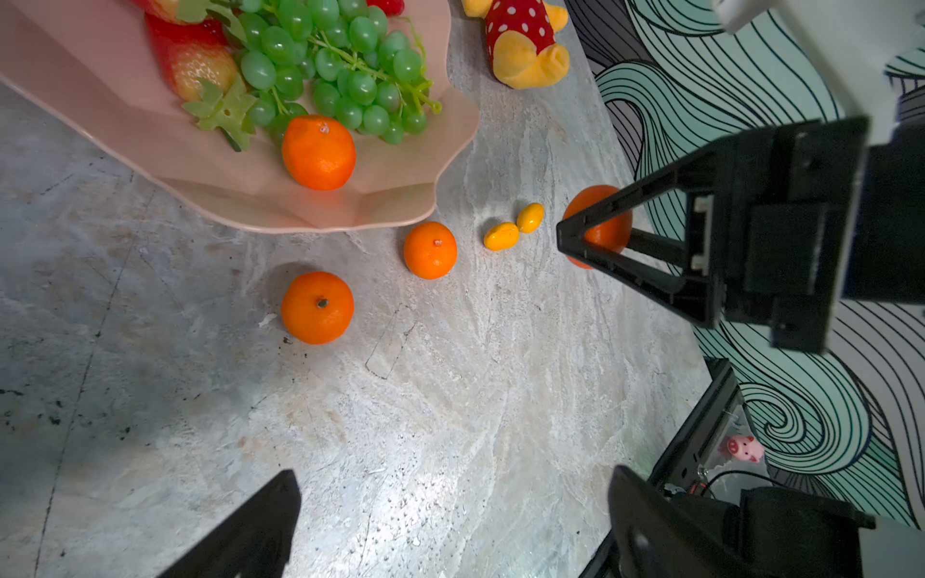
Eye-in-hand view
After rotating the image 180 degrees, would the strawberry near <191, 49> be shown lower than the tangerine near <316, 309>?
Yes
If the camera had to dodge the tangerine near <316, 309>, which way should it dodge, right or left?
Right
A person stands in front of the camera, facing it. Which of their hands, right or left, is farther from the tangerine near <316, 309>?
Left
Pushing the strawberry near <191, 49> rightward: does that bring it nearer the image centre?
Yes
